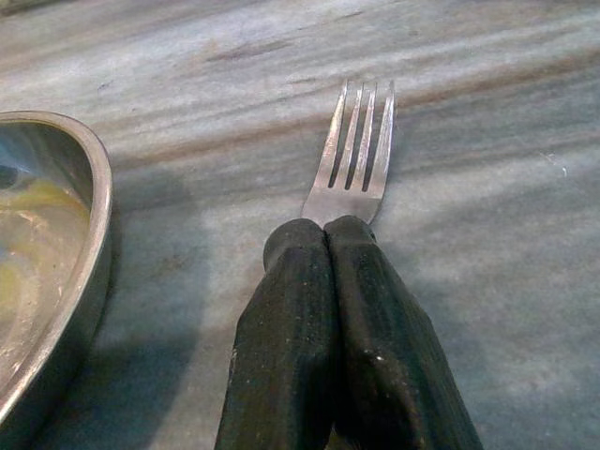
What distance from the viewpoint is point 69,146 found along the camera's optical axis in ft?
0.407

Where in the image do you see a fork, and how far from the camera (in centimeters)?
(345, 202), 11.6 centimeters

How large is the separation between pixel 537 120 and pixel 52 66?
0.894ft

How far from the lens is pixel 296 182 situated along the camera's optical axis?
0.412ft

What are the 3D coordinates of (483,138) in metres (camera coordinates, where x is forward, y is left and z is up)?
(0.121, -0.058, 0.026)

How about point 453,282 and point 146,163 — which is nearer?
point 453,282

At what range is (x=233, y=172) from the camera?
135 millimetres

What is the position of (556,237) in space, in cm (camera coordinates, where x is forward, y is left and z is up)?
(9.5, -6.4, -0.5)

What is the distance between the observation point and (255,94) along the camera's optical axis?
16.5 cm

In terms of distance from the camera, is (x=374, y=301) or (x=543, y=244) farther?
(x=543, y=244)

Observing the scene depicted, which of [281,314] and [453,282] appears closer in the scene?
[281,314]

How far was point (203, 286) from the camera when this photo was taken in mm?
107

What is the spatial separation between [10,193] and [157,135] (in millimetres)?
57

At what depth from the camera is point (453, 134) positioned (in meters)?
0.124

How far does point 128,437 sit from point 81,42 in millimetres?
265

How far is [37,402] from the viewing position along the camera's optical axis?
82 millimetres

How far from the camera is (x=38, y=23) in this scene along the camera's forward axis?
0.305 m

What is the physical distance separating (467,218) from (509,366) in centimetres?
4.0
